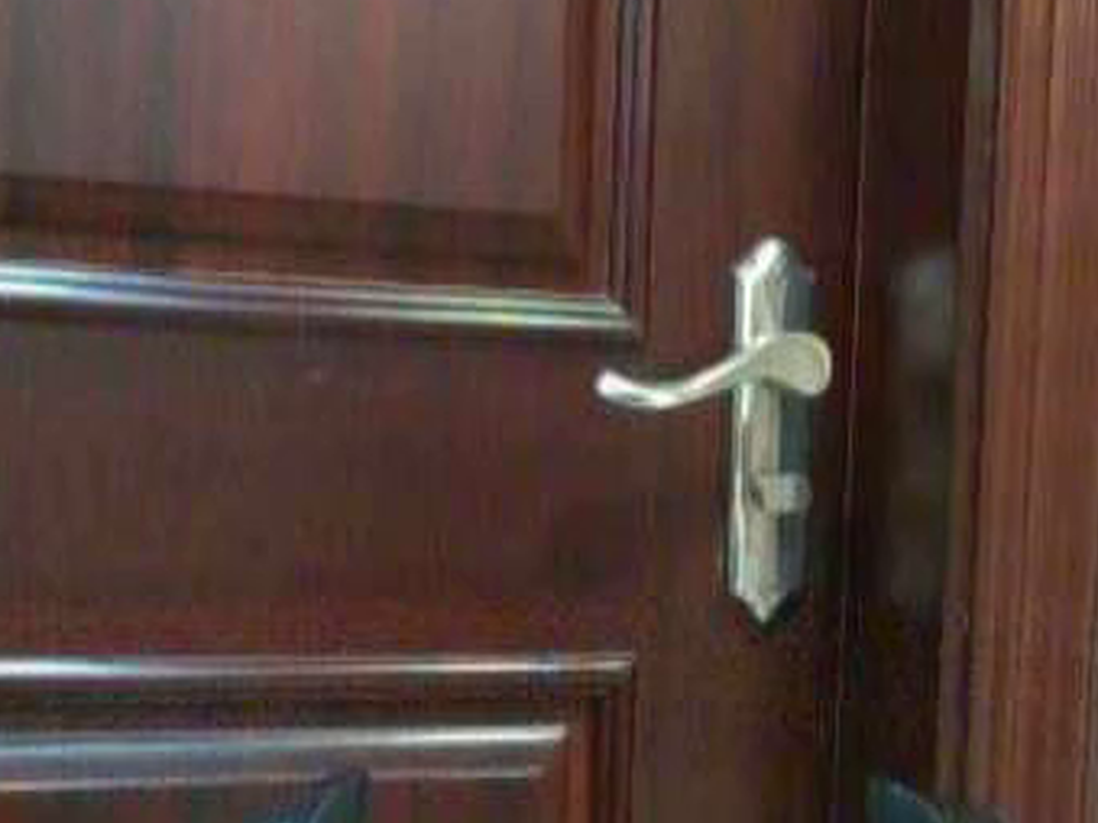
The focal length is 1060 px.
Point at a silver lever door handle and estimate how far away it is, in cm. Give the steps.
Position in the image: (795, 361)
Edges: (596, 383), (832, 361)
Size in pixels = sqrt((832 - 596)^2 + (383 - 361)^2) = 237 px
Physical size ≈ 11.6 cm
Depth = focal length * physical size / size in pixels = 1060 * 11.6 / 237 = 51.9 cm
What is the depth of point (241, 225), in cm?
50.2
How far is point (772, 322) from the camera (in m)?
0.55
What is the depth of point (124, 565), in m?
0.50
